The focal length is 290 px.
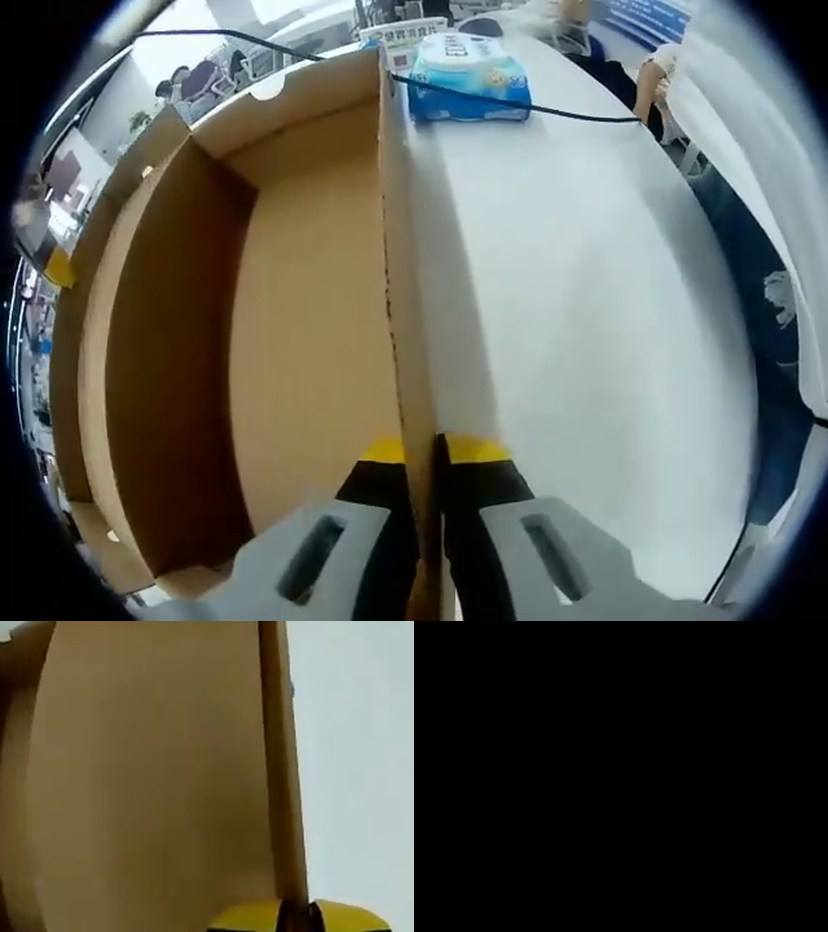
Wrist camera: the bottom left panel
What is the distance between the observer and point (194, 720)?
159mm

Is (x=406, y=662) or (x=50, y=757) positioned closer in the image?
(x=50, y=757)

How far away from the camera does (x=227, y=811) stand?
0.15 meters

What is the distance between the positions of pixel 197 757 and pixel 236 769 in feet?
0.07

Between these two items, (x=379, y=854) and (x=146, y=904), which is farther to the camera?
(x=379, y=854)

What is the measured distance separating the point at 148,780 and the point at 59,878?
0.277 feet

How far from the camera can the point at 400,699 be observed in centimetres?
22.7

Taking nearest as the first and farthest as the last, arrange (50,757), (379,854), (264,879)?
(264,879)
(50,757)
(379,854)

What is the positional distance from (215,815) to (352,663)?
20.1 cm

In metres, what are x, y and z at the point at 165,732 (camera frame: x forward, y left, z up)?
(0.160, 0.023, 0.024)

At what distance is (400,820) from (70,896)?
262 millimetres

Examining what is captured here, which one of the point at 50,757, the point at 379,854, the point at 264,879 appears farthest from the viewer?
the point at 379,854

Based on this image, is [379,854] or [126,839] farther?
[379,854]

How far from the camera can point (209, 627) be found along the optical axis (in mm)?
167

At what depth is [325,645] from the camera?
0.24m

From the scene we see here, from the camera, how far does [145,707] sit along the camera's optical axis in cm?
16.3

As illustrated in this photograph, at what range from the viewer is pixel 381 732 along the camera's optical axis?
0.23m

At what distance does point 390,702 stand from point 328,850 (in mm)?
150

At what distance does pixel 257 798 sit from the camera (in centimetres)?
14.9

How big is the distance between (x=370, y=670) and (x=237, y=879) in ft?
0.74

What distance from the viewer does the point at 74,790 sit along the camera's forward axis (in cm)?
16.1

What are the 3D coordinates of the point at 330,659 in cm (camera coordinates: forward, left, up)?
(24.1, -11.1, 11.1)

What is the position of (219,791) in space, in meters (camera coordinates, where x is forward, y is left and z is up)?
(0.152, -0.006, -0.008)
